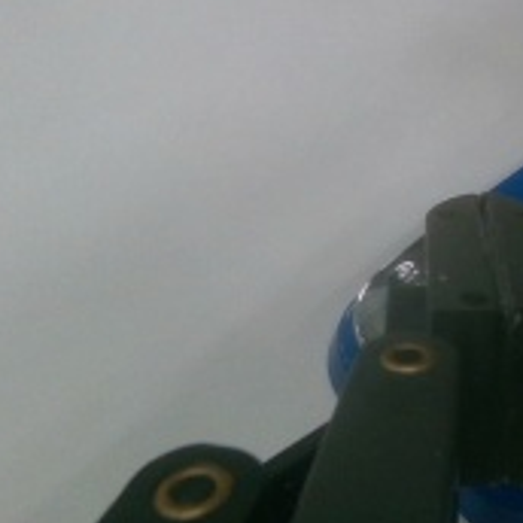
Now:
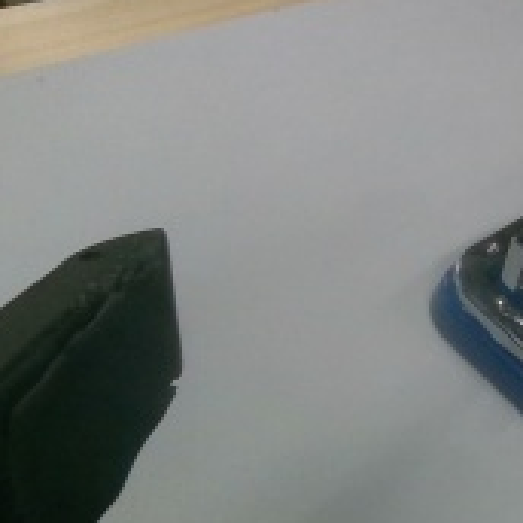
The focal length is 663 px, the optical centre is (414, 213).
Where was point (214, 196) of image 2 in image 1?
[18, 226]
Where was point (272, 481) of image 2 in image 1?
out of view
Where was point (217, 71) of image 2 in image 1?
[35, 39]
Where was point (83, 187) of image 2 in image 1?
out of view
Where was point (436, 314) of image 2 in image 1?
[333, 369]
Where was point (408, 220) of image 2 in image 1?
[298, 228]
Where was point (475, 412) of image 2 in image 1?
out of view
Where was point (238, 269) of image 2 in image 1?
[47, 339]
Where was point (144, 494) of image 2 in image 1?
out of view
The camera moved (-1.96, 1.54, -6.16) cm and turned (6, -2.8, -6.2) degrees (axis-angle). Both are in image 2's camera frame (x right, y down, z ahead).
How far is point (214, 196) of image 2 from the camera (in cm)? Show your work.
Same point in image 1: (18, 226)
Lens distortion: small
With the camera's turn undone = (18, 226) rotated by (-6, 2.8, 6.2) degrees = (56, 254)
Disparity in x = 56 - 214 = -158 px
Pixels from centre = 56 - 414 = -358 px
Depth = (focal length * move right - pixels from centre * move ahead) / disparity = (663 * (-1.96) - (-358) * (-6.16)) / (-158) = (-1299.48 - 2205.28) / (-158) = -3504.76 / (-158) = 22.2 cm
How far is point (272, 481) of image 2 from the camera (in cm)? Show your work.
Same point in image 1: out of view, so can't triangulate
Depth by eye ~ 15.2 cm
